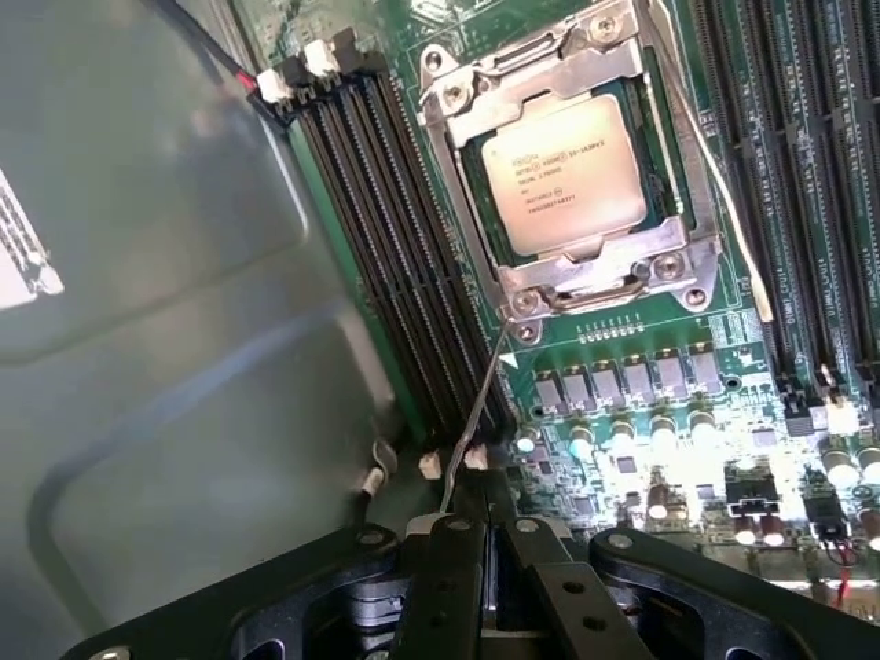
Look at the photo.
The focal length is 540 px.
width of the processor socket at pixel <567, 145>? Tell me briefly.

It's about 4.3 cm across.

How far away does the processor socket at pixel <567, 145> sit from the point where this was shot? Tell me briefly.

Roughly 16.0 cm.

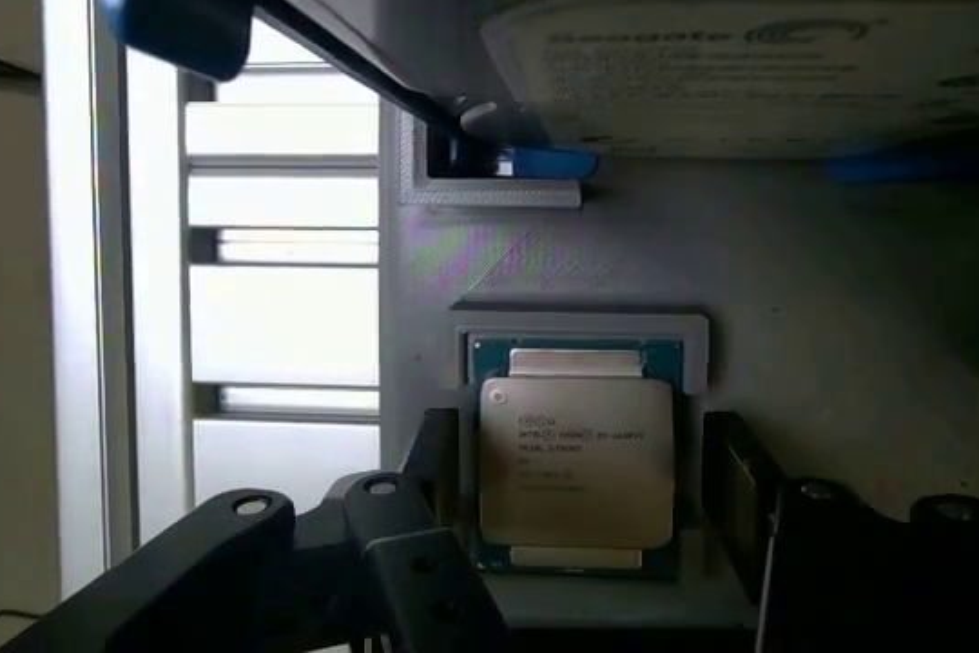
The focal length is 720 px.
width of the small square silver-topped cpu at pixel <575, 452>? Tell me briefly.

It's about 4.0 cm across.

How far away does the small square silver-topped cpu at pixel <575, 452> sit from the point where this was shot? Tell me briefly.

Roughly 15.0 cm.

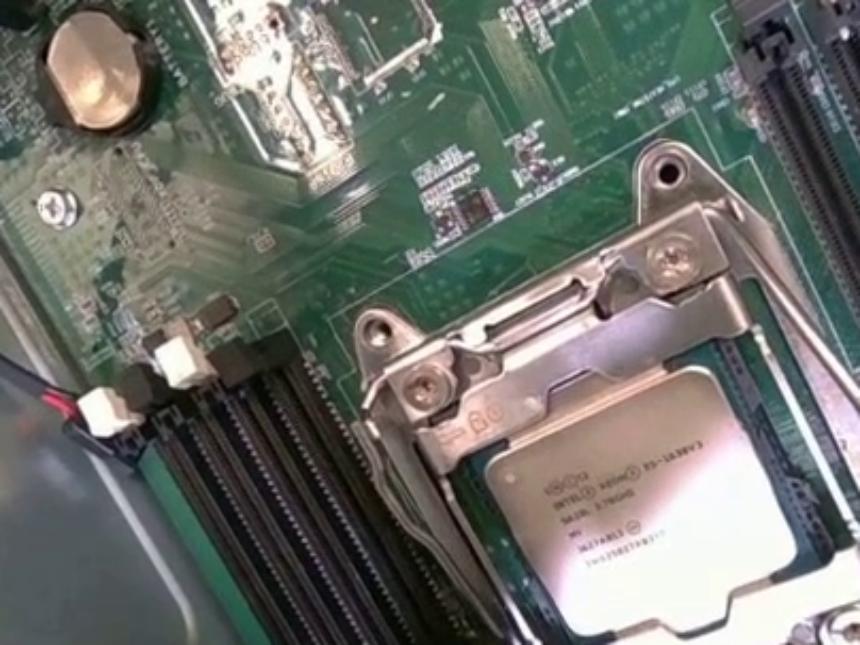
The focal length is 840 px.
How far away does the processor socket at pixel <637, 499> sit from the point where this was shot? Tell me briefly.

Roughly 14.4 cm.

